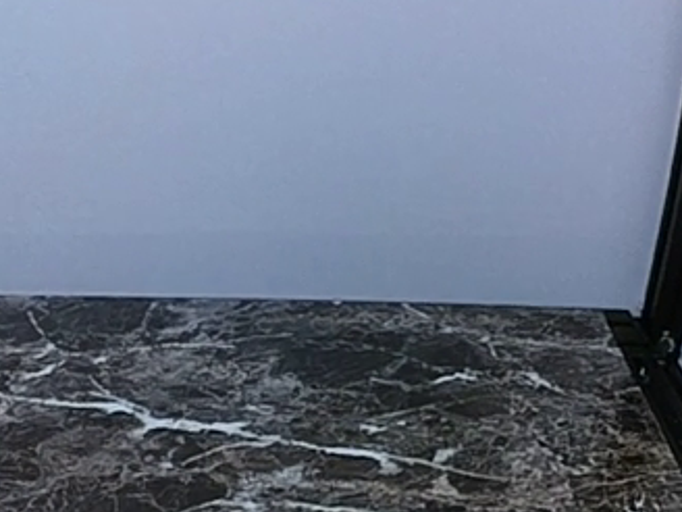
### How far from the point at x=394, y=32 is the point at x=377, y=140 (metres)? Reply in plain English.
From the point at x=377, y=140 to the point at x=394, y=32 it is 0.075 m.

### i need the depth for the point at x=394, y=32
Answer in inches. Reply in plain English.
Seen from the camera, the point at x=394, y=32 lies at a depth of 18.0 in.

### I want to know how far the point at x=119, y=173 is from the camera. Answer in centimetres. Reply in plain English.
The z-distance from the camera to the point at x=119, y=173 is 50.4 cm.

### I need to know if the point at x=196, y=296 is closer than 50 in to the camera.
yep

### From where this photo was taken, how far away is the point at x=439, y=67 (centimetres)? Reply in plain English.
In this image, the depth of the point at x=439, y=67 is roughly 46.4 cm.

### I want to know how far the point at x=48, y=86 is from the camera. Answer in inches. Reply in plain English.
The point at x=48, y=86 appears at a camera distance of 19.0 in.

